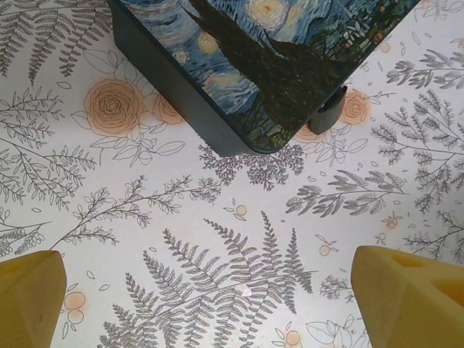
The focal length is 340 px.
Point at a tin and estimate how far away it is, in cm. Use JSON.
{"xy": [269, 25], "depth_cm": 18.5}
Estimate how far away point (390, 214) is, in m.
0.273
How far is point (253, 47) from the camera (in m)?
0.181
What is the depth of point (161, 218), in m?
0.234
